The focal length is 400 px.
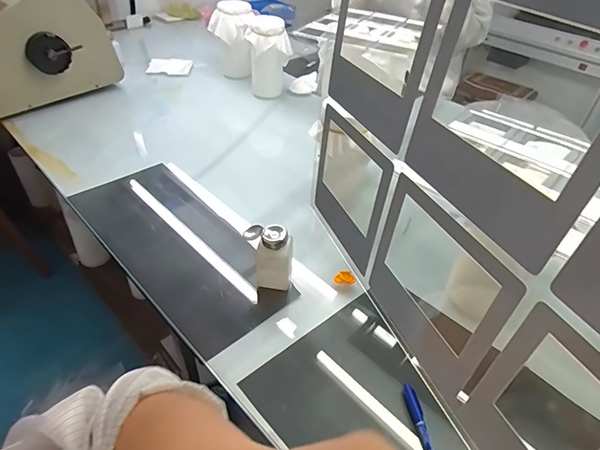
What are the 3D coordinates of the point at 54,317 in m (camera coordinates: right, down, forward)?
(-1.054, 0.398, 1.729)

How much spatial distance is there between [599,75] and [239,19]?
172.3 cm

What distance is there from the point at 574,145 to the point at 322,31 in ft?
2.045

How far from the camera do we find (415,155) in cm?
20.2

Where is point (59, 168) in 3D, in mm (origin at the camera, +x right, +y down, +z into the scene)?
(-634, -149, 1061)

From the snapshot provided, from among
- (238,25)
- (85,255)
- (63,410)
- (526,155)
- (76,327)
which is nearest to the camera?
(63,410)

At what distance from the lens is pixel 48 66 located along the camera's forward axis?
43.61 inches

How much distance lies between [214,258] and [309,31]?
4.037 ft

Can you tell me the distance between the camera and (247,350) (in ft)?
1.997

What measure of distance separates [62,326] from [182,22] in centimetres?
147.1

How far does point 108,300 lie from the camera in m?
1.747

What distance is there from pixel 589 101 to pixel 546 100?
0.256m

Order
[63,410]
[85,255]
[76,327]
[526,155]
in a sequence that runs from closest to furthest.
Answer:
[63,410]
[526,155]
[85,255]
[76,327]

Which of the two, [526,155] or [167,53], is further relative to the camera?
[167,53]

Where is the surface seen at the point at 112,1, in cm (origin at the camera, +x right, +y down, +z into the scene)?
(-81.7, -97.4, 175.8)

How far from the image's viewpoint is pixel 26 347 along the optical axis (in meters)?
1.727

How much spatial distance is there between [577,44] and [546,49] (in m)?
0.126

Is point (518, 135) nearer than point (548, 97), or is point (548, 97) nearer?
point (518, 135)

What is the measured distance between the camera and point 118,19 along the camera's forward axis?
5.636 ft

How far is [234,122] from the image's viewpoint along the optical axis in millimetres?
1625

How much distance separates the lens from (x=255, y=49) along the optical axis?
112.4 cm

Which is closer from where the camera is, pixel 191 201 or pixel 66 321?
pixel 66 321

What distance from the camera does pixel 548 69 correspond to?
6.927 feet
